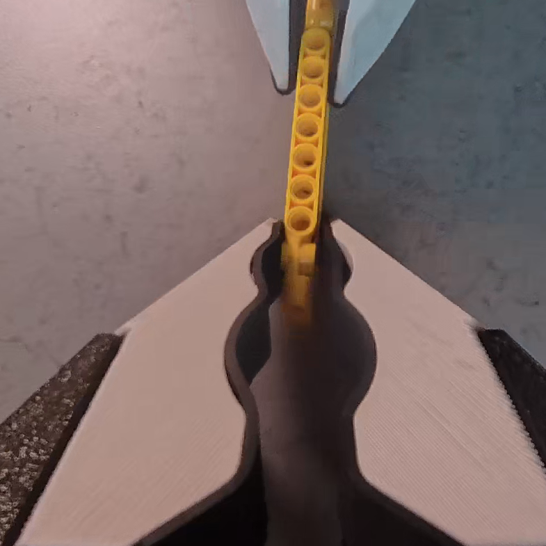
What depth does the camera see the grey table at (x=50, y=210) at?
Depth: 0.169 meters.

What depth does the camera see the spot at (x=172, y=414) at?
Depth: 0.081 meters.

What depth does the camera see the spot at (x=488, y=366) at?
Depth: 0.087 meters.

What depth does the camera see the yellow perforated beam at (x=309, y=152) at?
Depth: 0.137 meters.

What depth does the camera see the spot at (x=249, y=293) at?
Depth: 0.106 meters.

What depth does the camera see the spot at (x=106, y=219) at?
Depth: 0.165 meters.

